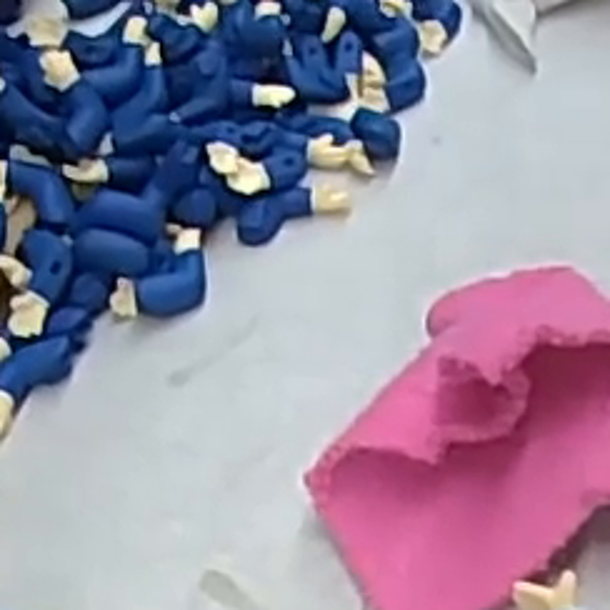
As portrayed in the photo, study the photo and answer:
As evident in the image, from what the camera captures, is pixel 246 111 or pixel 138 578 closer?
pixel 138 578

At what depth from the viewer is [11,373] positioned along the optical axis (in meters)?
0.322

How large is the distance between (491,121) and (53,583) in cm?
17.6

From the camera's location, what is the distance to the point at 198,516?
0.294 meters

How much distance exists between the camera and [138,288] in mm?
336

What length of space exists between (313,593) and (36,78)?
152 millimetres

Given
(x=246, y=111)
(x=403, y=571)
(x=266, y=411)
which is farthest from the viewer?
(x=246, y=111)

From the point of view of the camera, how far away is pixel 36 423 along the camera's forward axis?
317 mm

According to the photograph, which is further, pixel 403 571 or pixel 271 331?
pixel 271 331

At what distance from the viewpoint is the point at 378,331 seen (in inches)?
12.89

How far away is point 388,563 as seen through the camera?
278 mm

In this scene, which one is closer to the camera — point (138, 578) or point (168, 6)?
point (138, 578)

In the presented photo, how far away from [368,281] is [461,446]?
0.071 meters

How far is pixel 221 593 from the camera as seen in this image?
27.8 cm

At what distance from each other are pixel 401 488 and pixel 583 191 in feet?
0.369

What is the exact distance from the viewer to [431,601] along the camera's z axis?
27.3 centimetres

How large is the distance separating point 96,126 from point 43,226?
0.028m

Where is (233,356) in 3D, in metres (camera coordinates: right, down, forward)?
(-0.016, 0.011, 0.327)

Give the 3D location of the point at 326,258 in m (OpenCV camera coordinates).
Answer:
(0.005, -0.011, 0.352)

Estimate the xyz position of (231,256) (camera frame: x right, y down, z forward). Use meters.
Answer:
(-0.018, -0.012, 0.355)

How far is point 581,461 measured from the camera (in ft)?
0.905

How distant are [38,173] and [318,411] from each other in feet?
0.302

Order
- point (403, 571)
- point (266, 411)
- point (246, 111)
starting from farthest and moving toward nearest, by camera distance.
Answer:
point (246, 111) > point (266, 411) > point (403, 571)
